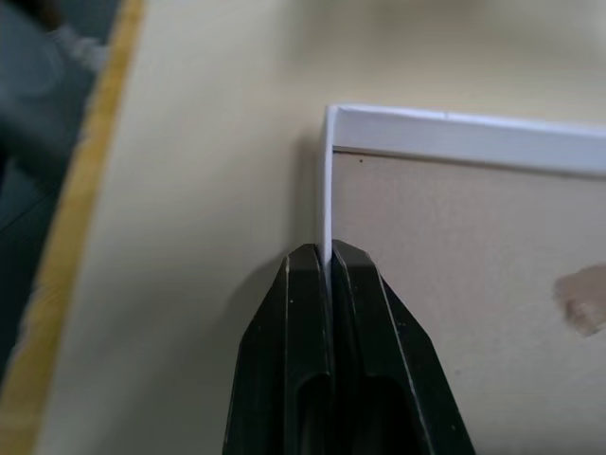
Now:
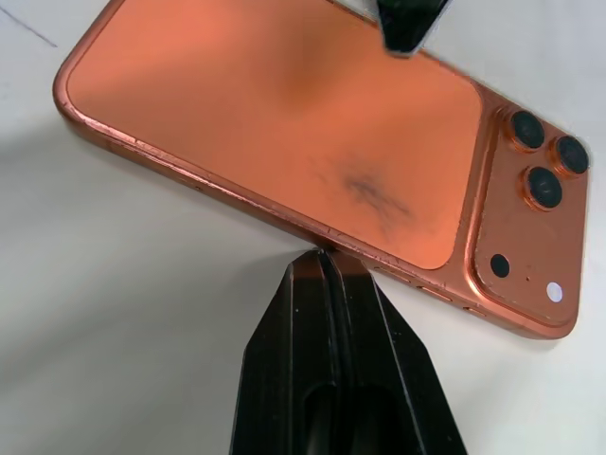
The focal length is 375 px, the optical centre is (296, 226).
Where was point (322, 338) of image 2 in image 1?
on the gripper
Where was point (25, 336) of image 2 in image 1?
[259, 38]
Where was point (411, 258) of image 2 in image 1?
out of view
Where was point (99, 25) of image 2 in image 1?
out of view
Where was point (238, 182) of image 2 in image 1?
out of view
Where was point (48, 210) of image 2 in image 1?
out of view
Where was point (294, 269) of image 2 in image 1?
on the gripper
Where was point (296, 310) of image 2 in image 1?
on the gripper
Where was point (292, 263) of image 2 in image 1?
on the gripper
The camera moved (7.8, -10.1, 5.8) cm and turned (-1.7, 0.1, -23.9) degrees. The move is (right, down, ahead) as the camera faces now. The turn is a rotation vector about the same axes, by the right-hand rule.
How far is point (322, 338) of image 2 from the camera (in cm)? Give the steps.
Same point in image 1: it moves with the camera, so can't triangulate
Estimated depth ≈ 6.2 cm
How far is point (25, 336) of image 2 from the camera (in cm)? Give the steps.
Same point in image 1: (259, 38)
Lens distortion: small
Corrected for the turn = (259, 38) rotated by (1.7, -0.1, 23.9) degrees = (341, 25)
Parallax in x = 341 - 25 = 316 px
Pixels from centre = 341 - 296 = 45 px
Depth = (focal length × move right - pixels from centre × move ahead) / parallax = (375 × 7.8 - 45 × 5.8) / 316 = (2925 - 261) / 316 = 2664 / 316 = 8.4 cm
